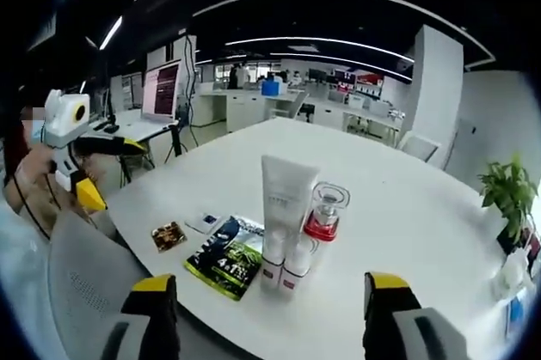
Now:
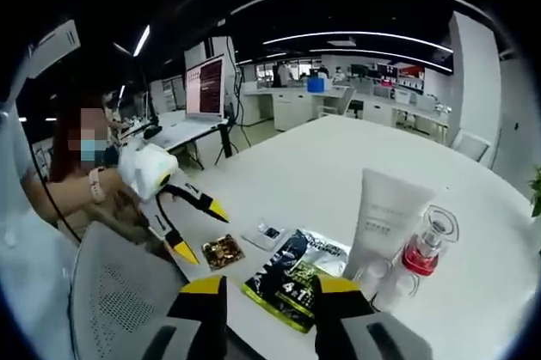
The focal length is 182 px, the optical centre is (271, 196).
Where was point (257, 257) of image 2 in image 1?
[197, 239]
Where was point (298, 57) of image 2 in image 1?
[257, 59]
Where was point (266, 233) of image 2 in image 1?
[204, 219]
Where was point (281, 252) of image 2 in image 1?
[217, 234]
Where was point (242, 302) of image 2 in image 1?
[186, 279]
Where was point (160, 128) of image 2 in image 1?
[117, 127]
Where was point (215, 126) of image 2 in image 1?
[166, 127]
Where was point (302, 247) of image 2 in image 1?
[234, 230]
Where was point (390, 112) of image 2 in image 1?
[340, 116]
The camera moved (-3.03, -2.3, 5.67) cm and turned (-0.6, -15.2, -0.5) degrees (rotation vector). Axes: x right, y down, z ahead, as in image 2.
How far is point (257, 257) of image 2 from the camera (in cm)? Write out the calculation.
Match in image 1: (197, 239)
Lens distortion: too large to triangulate
Depth by eye: about 28.5 cm
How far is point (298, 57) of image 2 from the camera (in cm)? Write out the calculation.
Match in image 1: (257, 59)
Lens distortion: too large to triangulate
Depth by eye: about 428.2 cm
